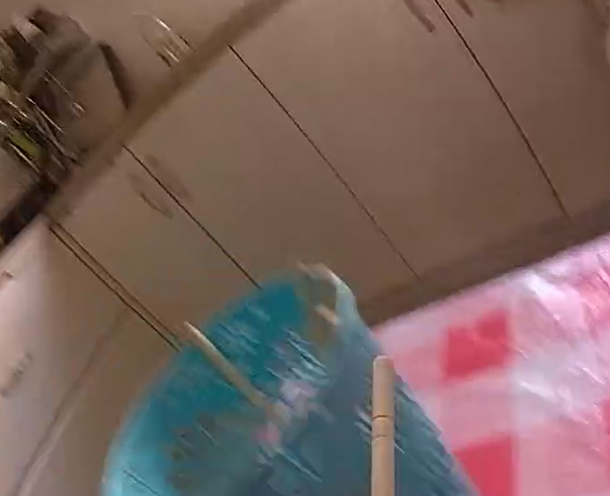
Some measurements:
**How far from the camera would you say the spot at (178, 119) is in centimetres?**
117.6 cm.

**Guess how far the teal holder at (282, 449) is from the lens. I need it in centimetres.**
15.5 cm.

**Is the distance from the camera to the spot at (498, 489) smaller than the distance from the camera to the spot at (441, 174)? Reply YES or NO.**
YES.

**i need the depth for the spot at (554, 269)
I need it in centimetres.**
37.9 cm.

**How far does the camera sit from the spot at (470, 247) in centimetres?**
116.8 cm.

